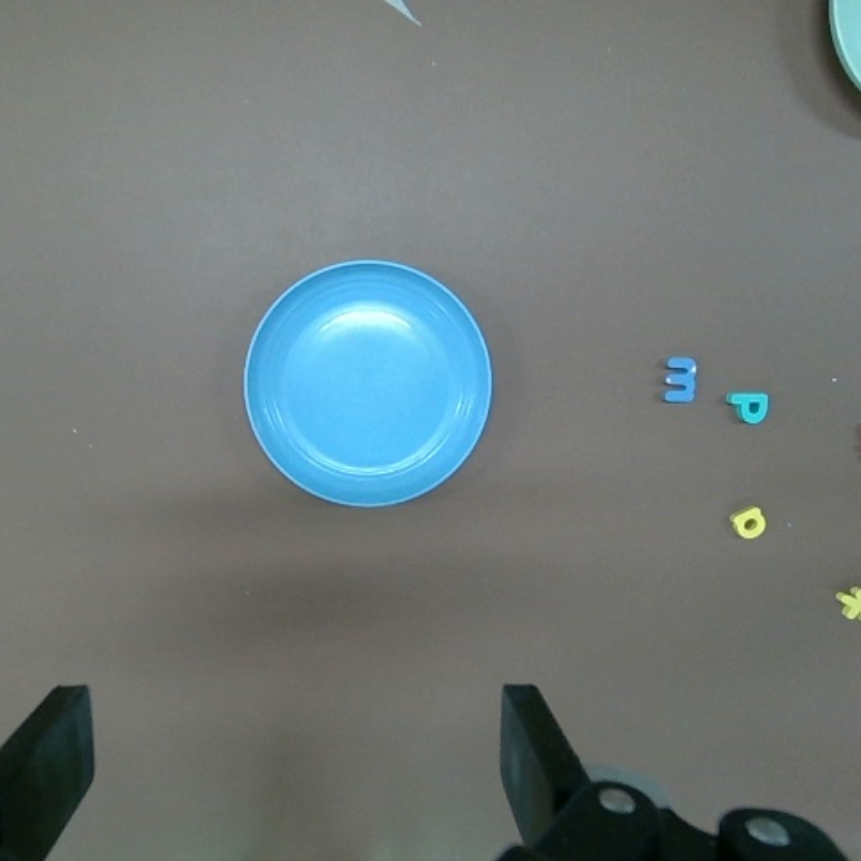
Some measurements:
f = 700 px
Should the arm shift up or down, in the image from its camera, to be aimed at the blue plate near 366,363?
=> up
Determine if the blue plate near 366,363 is positioned left of the end effector. Answer yes or no.
=> no
In the approach direction, what's the distance between the fingertips and the blue plate near 366,363 in centimeters?
=> 41.5 centimeters
